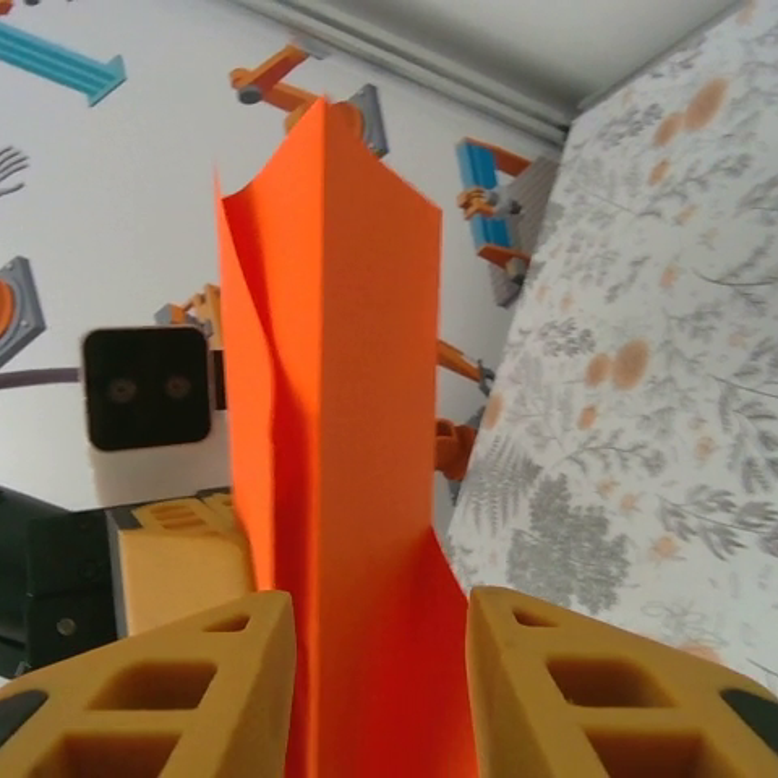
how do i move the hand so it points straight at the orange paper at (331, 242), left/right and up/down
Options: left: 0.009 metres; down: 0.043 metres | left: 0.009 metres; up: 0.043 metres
left: 0.009 metres; up: 0.043 metres
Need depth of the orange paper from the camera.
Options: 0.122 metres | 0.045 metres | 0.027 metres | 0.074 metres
0.122 metres
